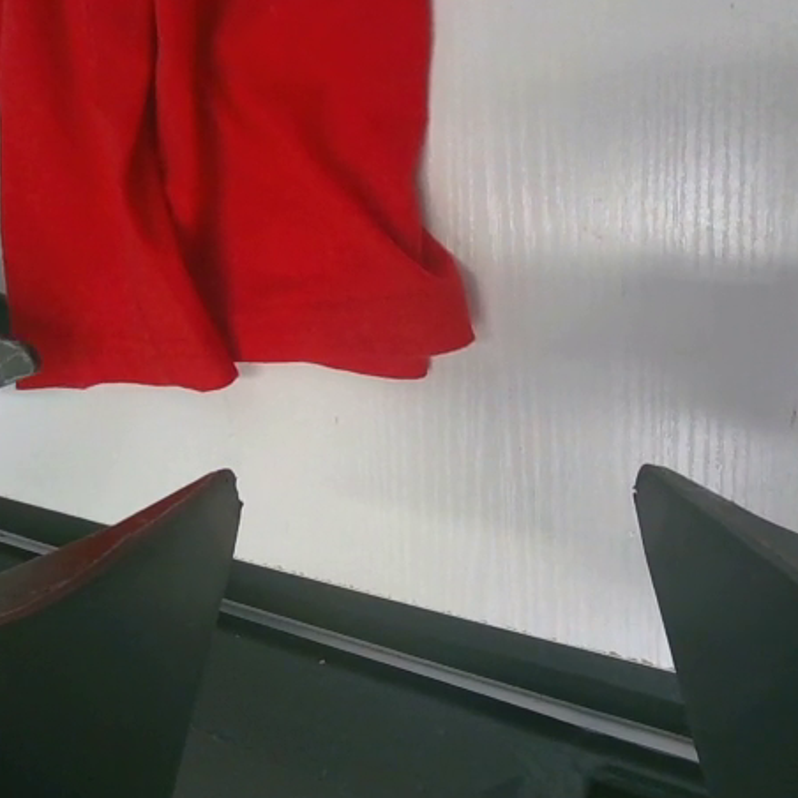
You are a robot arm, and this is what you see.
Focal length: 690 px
How far does the arm still need to advance before the fingertips are even with the red cloth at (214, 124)? Measure in cm.
13.8 cm
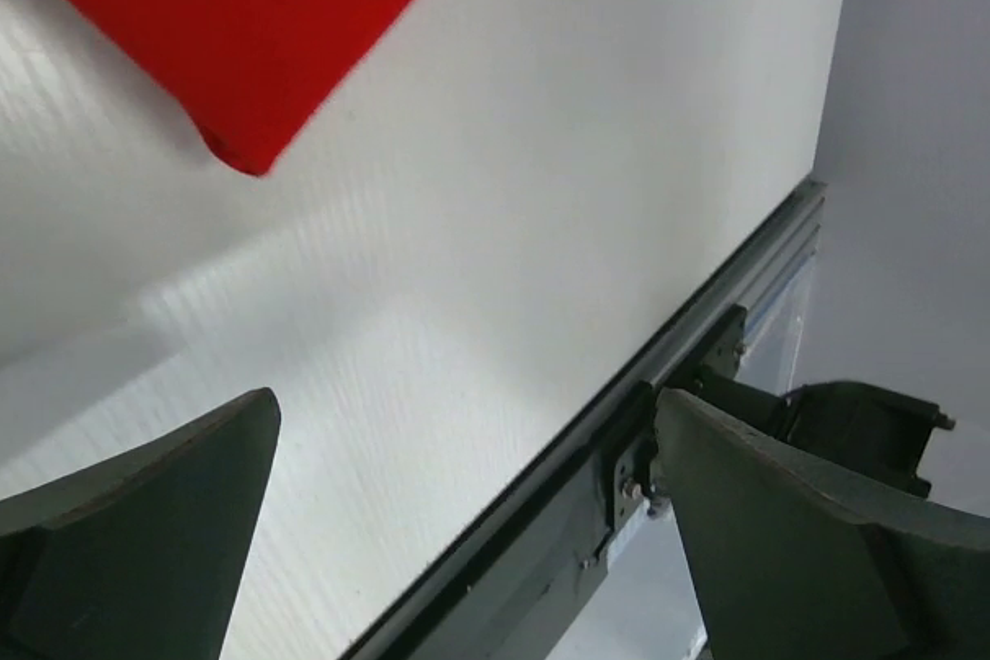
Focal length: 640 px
How far does the arm still need to advance before the fingertips are even with the red cloth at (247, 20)? Measure in cm.
5.6 cm
